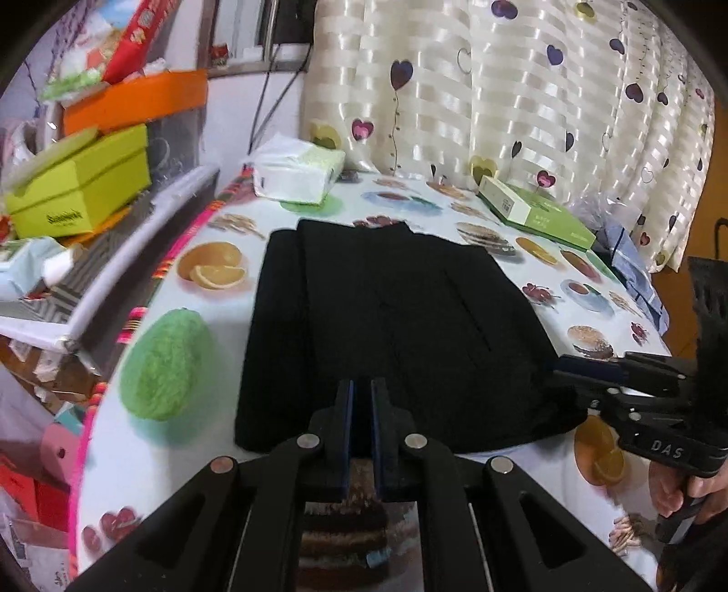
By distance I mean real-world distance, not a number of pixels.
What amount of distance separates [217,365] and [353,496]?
11.3cm

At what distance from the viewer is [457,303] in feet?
0.654

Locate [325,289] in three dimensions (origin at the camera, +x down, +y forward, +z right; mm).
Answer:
(-16, 181, -22)

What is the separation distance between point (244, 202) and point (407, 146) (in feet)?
1.044

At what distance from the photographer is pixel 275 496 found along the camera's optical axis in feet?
0.176

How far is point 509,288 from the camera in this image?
0.228 meters

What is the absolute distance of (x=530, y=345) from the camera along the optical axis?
0.594ft

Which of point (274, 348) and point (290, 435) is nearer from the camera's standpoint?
point (290, 435)

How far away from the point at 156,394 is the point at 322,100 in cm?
43.7

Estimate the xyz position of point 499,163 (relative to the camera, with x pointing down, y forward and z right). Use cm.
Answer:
(-32.8, 49.3, 30.8)

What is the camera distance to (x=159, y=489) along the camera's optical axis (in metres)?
0.099

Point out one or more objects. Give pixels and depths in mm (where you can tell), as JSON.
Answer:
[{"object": "flat green box", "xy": [537, 211], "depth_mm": 391}, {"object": "food-print tablecloth", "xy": [150, 460], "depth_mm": 108}, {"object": "tissue pack", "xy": [295, 175], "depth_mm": 310}, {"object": "blue cloth", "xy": [632, 268]}]

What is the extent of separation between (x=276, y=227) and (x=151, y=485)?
26.7 centimetres

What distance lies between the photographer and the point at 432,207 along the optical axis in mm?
396

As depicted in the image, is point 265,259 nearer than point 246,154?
Yes

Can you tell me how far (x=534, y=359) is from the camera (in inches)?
6.76

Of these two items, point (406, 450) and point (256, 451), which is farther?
point (256, 451)

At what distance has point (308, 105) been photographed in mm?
370
